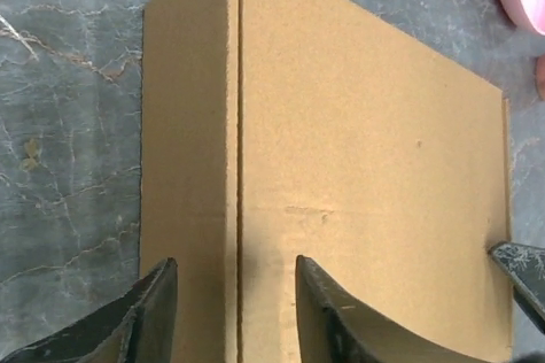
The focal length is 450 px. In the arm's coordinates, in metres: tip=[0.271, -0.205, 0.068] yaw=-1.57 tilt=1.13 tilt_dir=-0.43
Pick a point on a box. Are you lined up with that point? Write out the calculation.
Box: pixel (306, 130)
Going straight down, the gripper lands at: (235, 269)
Gap right in the picture ≈ 0.035 m
Gap up in the picture ≈ 0.053 m
Picture right, in the arm's axes = (cos(yaw), sin(yaw)) = (cos(-1.57), sin(-1.57)) = (0.001, -1.000)
Picture up, in the arm's axes = (-sin(yaw), cos(yaw)) = (1.000, 0.001)
Move = gap right × picture right + gap up × picture up = 0.035 × (0.001, -1.000) + 0.053 × (1.000, 0.001) = (0.053, -0.035) m
New position = tip + move = (0.271, -0.205) + (0.053, -0.035) = (0.324, -0.240) m
Distance to move = √(0.053² + (-0.035)²) = 0.064 m
Lined up (within 0.02 m)? 0.064 ≥ 0.02, so no
